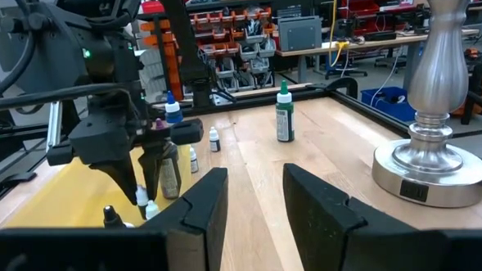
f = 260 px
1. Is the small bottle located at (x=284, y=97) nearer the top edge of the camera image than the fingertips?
Yes.
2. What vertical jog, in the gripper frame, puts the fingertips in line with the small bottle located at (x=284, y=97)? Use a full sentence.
For the arm to point straight at the small bottle located at (x=284, y=97), its up/down shift in gripper coordinates is 2.6 in down.
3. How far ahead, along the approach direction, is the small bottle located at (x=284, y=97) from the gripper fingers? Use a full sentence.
The gripper's remaining advance to be level with the small bottle located at (x=284, y=97) is 15.6 in.
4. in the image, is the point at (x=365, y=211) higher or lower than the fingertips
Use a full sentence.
In the image, the point at (x=365, y=211) appears lower than the fingertips.
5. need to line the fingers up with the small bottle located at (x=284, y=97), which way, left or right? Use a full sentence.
Horizontally, the small bottle located at (x=284, y=97) is offset from the gripper to the right.
